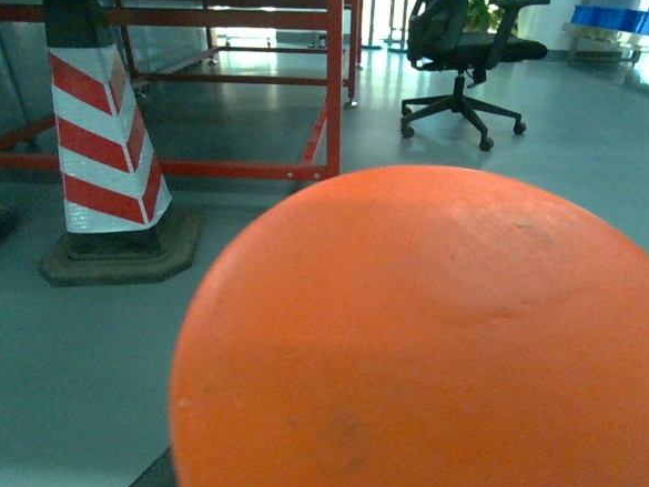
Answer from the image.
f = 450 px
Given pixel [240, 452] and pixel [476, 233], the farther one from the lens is pixel [476, 233].
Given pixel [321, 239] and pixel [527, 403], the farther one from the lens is pixel [321, 239].
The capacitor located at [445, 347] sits seven centimetres from the camera.
